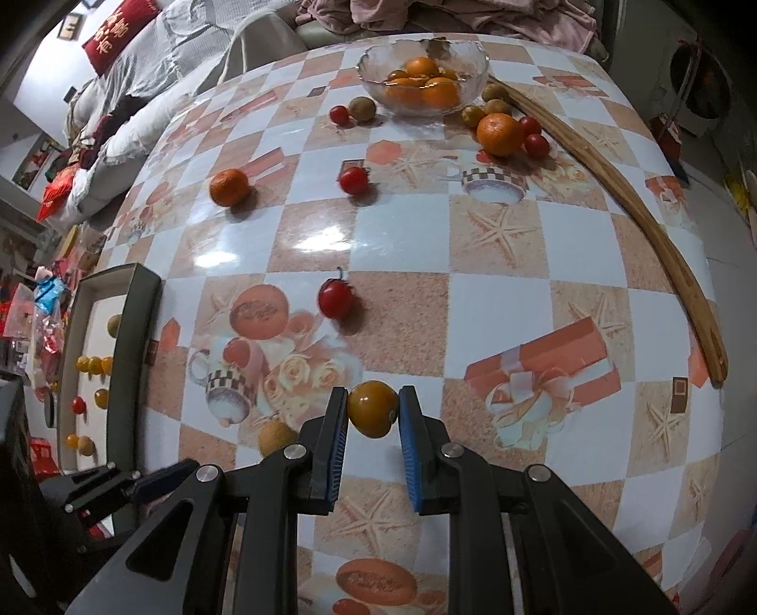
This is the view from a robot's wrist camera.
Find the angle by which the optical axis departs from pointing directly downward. 22°
